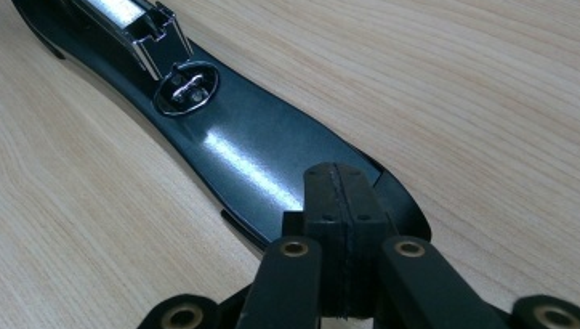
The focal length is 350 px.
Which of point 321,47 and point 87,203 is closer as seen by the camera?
point 87,203

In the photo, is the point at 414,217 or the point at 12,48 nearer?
the point at 414,217

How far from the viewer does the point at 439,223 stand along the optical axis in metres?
0.122

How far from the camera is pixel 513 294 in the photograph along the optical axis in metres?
0.108

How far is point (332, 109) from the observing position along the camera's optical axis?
151mm

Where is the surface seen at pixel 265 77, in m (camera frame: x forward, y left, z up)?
(0.164, 0.011, 0.040)

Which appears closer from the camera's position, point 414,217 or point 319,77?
point 414,217

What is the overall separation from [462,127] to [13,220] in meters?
0.185

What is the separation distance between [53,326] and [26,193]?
5.9 centimetres

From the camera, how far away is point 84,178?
0.149m

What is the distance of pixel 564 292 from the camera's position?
10.7cm

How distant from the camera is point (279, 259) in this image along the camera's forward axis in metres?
0.065

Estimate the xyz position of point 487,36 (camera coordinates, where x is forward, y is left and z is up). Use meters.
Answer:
(0.160, -0.093, 0.060)

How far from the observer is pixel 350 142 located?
0.142m

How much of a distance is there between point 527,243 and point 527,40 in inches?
3.84

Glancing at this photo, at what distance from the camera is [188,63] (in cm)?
14.9

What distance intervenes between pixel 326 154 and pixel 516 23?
4.73 inches
